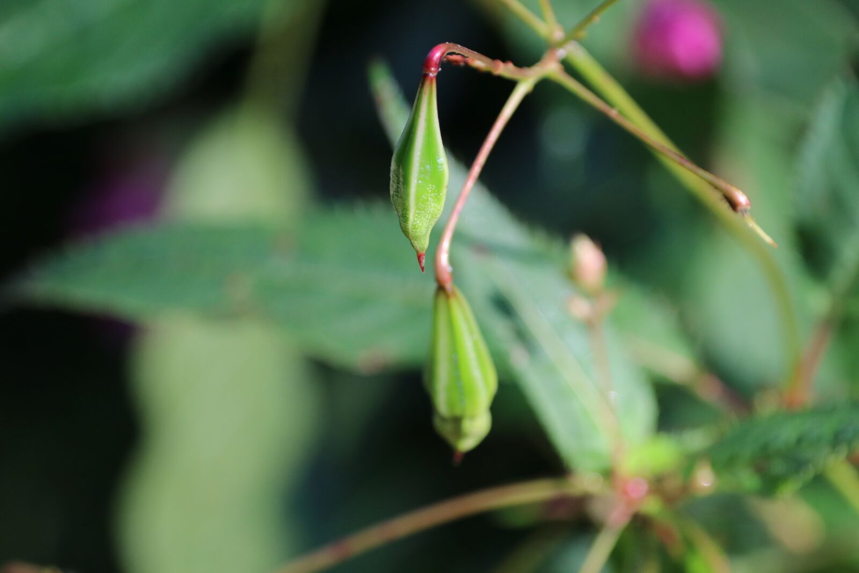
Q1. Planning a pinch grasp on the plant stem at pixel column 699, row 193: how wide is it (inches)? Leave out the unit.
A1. 0.1

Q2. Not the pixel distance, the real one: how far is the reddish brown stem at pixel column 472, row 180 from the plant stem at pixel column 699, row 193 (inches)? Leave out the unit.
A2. 2.4

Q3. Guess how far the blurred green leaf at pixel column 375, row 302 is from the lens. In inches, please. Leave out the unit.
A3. 8.3

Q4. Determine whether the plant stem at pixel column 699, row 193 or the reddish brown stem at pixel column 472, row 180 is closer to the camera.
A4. reddish brown stem

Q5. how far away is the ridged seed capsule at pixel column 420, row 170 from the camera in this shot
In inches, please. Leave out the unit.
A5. 5.2

